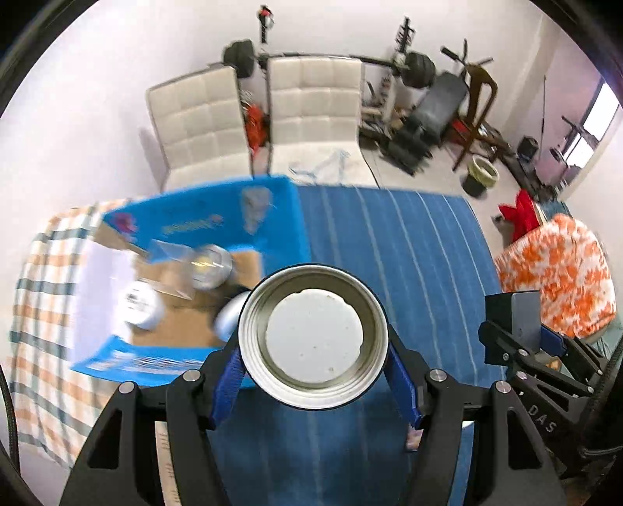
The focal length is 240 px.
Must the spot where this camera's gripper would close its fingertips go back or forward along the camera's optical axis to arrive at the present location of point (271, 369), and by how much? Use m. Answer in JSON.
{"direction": "back", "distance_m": 0.038}

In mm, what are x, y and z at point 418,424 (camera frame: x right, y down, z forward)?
(35, 52, 61)

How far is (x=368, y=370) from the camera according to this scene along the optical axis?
9.1cm

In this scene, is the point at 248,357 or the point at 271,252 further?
the point at 271,252

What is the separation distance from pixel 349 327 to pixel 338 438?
28.7cm

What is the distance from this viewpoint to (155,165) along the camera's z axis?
3.238 feet

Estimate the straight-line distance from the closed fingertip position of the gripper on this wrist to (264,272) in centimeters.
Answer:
26.1

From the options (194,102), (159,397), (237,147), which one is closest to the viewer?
(159,397)

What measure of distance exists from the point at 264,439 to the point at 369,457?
0.16 m

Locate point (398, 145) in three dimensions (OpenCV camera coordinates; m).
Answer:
(0.614, -0.859, 1.493)

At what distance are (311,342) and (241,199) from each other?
0.29m

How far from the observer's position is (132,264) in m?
0.34

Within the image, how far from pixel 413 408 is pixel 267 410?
0.969ft

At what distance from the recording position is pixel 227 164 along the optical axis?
95.7 cm

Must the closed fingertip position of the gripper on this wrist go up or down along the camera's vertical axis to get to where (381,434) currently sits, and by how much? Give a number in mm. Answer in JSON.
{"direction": "down", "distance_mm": 216}

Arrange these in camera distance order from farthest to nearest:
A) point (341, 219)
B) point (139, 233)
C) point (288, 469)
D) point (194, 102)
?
point (194, 102), point (341, 219), point (139, 233), point (288, 469)

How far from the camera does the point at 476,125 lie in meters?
1.26

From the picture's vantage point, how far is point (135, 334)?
0.31 meters

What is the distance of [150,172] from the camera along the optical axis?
0.96 m

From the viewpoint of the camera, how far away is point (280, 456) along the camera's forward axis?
0.855ft

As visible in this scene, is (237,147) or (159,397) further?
(237,147)

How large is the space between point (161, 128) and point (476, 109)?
2.04 meters

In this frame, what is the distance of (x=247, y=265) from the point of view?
0.38 m

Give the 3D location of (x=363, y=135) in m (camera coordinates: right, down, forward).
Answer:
(0.406, -1.048, 1.714)

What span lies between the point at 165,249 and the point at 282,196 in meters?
0.23

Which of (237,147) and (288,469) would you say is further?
(237,147)

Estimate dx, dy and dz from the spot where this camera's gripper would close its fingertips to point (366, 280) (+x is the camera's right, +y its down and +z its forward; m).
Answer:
(0.089, -0.010, 0.261)
